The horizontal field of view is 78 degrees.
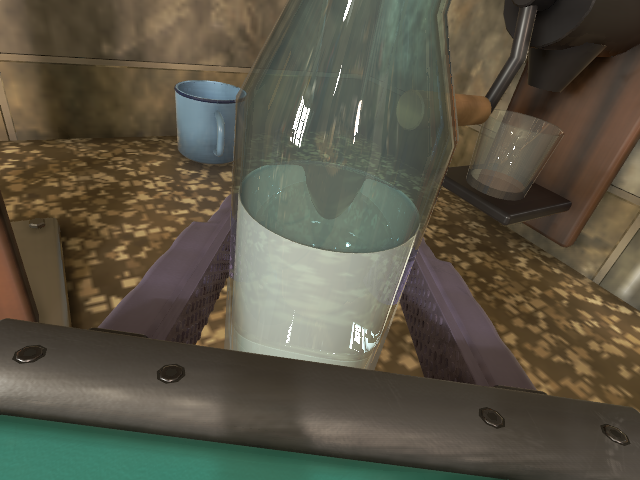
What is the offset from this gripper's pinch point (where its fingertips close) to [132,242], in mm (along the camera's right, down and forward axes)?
(-160, 8, 129)

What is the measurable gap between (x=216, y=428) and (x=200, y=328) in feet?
0.232

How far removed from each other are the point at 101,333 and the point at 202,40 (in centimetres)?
51.3

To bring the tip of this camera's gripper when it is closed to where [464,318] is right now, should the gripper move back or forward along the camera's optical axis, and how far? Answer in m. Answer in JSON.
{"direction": "back", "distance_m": 0.085}

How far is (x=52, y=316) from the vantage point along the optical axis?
0.803 ft

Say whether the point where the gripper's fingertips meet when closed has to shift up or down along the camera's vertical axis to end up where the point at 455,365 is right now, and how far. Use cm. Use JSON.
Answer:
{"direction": "down", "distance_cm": 4.1}

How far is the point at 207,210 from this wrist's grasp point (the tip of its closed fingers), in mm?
224

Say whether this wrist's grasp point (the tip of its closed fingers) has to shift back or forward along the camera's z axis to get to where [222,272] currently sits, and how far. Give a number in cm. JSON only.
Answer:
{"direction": "back", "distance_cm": 5.2}

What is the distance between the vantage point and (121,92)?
48.5 centimetres

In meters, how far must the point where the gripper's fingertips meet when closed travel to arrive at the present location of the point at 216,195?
0.250

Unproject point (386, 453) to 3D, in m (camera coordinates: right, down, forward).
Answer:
(0.010, 0.033, 0.062)

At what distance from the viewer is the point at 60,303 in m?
0.255

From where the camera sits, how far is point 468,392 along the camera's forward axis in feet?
0.255

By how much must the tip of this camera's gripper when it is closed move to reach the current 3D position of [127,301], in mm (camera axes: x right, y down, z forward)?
(-50, 22, -105)

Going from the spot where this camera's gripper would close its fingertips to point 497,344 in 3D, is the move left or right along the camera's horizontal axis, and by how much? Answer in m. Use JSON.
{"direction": "right", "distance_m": 0.051}

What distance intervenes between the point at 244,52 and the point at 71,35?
200mm

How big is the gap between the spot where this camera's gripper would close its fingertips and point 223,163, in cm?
32.2

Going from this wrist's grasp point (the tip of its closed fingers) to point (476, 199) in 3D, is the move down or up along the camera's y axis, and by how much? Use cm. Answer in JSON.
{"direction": "up", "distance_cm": 3.2}

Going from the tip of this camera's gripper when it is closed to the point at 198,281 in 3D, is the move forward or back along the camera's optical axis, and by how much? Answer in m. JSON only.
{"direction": "back", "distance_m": 0.089}

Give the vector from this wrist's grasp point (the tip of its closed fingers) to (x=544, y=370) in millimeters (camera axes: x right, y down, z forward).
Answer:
(166, 103, 84)
